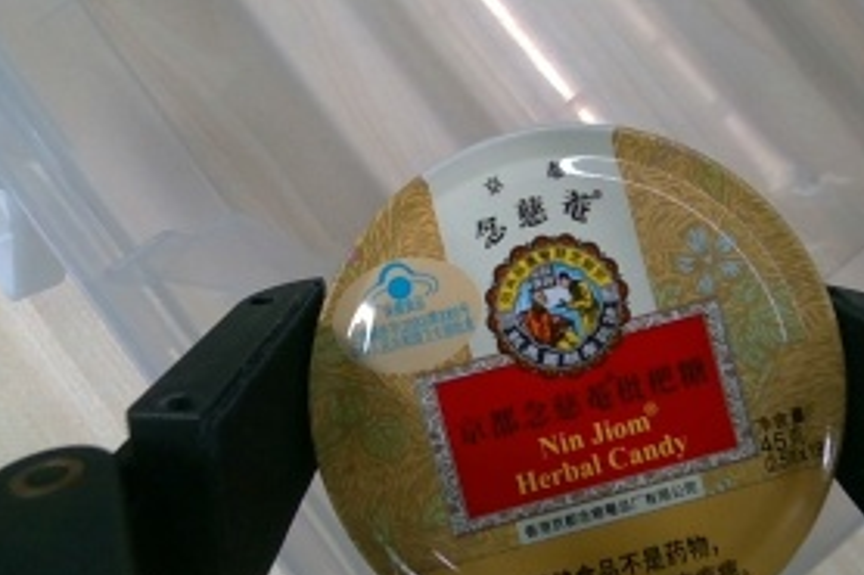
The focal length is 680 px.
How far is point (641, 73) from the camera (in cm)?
21.5
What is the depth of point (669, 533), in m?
0.075
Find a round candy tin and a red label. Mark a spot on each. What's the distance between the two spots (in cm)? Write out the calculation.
Round candy tin: at (579, 355), depth ≈ 7.6 cm
Red label: at (551, 436), depth ≈ 7.5 cm
Gap across the image ≈ 1.0 cm
Depth gap = 7.6 − 7.5 = 0.1 cm
Straight-line distance = √(gap across the image² + depth gap²) = √(1.0² + 0.1²) = 1.0 cm
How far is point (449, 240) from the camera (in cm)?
7.6
